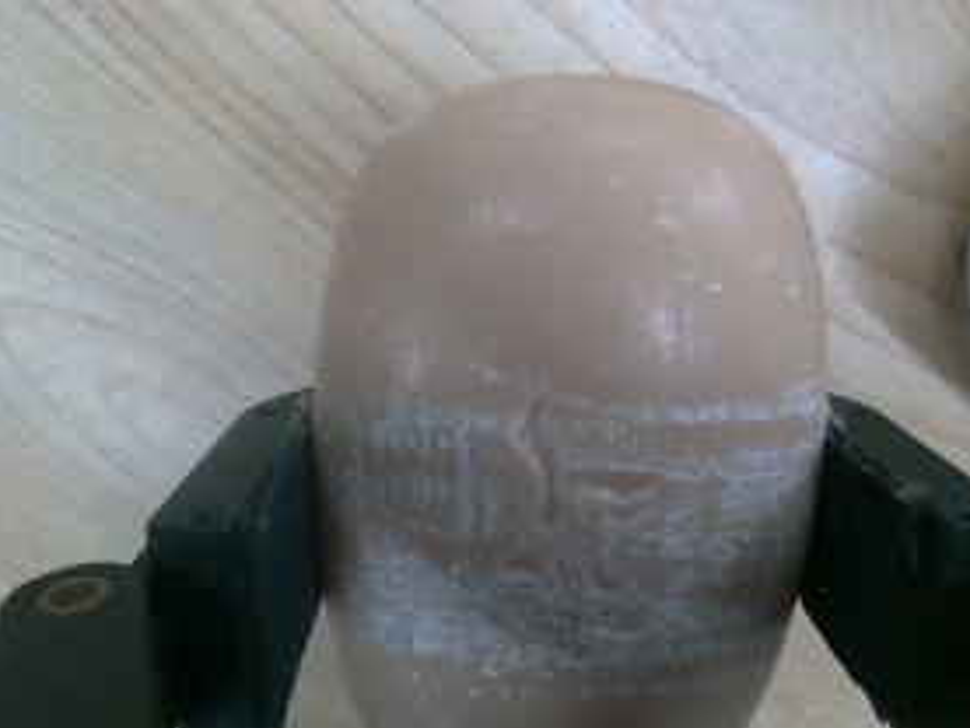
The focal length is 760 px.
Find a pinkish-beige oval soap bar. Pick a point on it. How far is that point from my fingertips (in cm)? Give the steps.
Where the fingertips would meet: at (570, 463), depth ~ 11.2 cm
Pinkish-beige oval soap bar: at (569, 390), depth ~ 6.4 cm
Forward = object depth - fingertip depth = 6.4 - 11.2 = -4.8 cm
Right of the fingertips ~ -0.4 cm
Down from the fingertips ~ -0.9 cm
Total distance = sqrt(forward**2 + right**2 + down**2) = sqrt((-4.8)**2 + (-0.4)**2 + (-0.9)**2) = 4.9 cm
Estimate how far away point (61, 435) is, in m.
0.132
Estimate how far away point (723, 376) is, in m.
0.066
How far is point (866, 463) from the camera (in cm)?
7.7
